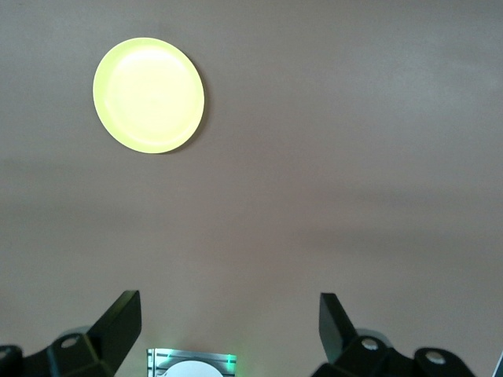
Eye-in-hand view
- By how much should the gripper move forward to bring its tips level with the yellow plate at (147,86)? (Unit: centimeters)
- Roughly 37.0 cm.
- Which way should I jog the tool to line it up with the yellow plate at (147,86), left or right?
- For the yellow plate at (147,86), it's left.
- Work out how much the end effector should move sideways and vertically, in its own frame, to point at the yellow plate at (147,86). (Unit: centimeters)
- You'd move 16.4 cm left and 19.3 cm up.
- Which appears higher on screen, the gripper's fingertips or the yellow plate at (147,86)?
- The yellow plate at (147,86) is higher in the picture.
